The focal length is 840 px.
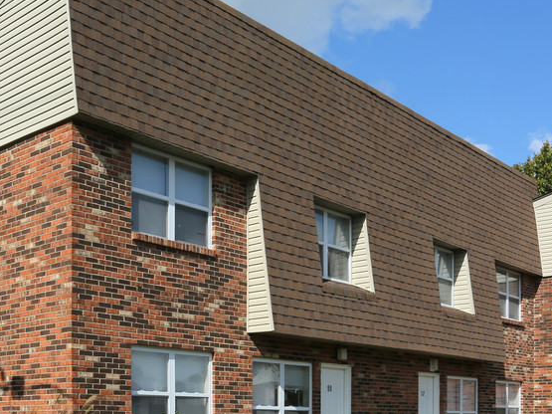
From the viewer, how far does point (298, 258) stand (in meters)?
14.6

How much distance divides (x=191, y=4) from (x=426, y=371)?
32.0 feet

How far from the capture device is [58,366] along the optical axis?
1108 centimetres

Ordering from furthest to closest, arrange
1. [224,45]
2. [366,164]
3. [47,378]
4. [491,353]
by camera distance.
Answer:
[491,353], [366,164], [224,45], [47,378]

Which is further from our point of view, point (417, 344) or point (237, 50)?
point (417, 344)

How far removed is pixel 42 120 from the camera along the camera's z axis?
38.9 ft

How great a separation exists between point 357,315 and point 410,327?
2.03 meters

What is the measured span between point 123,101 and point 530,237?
15.4 metres

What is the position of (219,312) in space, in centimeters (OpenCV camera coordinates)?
(-91, 170, 1342)

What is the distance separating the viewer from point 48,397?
439 inches

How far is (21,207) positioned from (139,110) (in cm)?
225

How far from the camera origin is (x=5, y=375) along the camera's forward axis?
11968mm

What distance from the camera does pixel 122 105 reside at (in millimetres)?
11994

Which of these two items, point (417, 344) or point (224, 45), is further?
point (417, 344)

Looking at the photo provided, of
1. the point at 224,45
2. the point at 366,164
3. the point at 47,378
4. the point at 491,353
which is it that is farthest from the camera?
the point at 491,353

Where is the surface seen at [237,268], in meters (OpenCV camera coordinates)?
(-0.65, 1.01, 13.88)

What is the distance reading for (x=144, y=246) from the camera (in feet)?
40.4

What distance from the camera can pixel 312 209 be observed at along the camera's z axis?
1526cm

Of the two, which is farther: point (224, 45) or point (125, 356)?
point (224, 45)

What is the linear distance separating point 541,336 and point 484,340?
450 cm

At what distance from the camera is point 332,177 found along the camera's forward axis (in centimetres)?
1599

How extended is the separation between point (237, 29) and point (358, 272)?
527cm

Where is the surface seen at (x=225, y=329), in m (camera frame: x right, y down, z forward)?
(-0.82, 1.98, 13.49)
